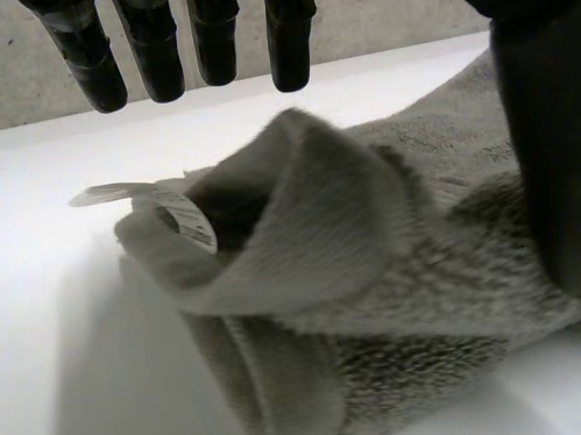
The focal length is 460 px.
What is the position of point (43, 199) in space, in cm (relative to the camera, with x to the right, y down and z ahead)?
(-16.6, -1.2, 31.1)

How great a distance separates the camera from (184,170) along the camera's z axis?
0.33 metres

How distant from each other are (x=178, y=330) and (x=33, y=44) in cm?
56.9

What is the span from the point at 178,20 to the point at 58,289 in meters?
0.54

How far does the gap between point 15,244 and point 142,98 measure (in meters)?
0.45

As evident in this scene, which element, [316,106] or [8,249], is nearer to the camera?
[8,249]

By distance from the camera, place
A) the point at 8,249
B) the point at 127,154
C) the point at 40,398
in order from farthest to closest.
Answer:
the point at 127,154
the point at 8,249
the point at 40,398

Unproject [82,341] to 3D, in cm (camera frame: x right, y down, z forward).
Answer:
(-7.4, 4.4, 16.3)

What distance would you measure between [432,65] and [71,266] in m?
0.56

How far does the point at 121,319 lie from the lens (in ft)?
0.56

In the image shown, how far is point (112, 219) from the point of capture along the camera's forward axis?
26.1 cm

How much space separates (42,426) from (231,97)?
0.50 metres

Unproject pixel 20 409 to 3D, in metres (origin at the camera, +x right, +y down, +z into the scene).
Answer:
(-0.081, 0.058, 0.136)

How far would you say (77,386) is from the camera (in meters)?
0.14

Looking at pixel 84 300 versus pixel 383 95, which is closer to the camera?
pixel 84 300

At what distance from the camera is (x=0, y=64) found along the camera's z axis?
577 millimetres

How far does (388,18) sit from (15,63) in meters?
0.56

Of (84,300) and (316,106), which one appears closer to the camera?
(84,300)

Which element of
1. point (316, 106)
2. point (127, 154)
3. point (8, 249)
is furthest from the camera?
point (316, 106)

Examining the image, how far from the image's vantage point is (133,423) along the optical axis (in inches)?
5.06

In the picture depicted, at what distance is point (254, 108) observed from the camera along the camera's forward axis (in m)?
0.49

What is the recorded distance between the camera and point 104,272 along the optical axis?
20.6 cm

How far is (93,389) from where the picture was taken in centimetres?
14.1
